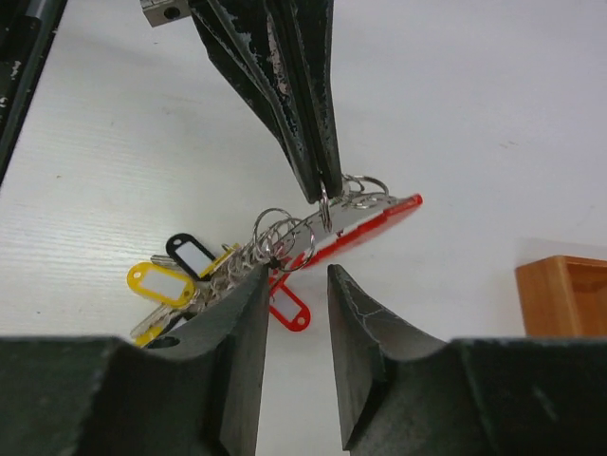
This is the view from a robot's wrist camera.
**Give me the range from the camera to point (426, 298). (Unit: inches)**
12.3

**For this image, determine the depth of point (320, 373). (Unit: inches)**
10.6

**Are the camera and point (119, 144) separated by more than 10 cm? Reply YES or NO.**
YES

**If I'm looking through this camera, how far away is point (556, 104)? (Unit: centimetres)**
45.0

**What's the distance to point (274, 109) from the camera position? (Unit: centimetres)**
11.3

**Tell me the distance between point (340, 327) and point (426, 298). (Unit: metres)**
0.232

